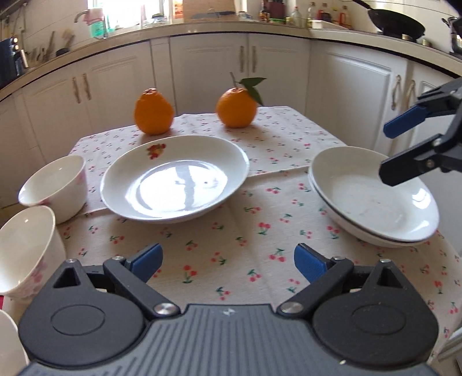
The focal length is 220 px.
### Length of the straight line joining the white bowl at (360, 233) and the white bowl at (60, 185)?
The distance is about 37.5 centimetres.

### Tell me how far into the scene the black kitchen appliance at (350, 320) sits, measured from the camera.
The black kitchen appliance at (350, 320) sits about 4.6 centimetres away.

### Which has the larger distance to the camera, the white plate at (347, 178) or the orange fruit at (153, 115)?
That would be the orange fruit.

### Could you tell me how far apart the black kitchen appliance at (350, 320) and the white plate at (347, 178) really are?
approx 26.0 centimetres

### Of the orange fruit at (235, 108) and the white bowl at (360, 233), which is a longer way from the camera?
Probably the orange fruit.

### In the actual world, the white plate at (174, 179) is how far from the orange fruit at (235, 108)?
Just about 19.3 centimetres.

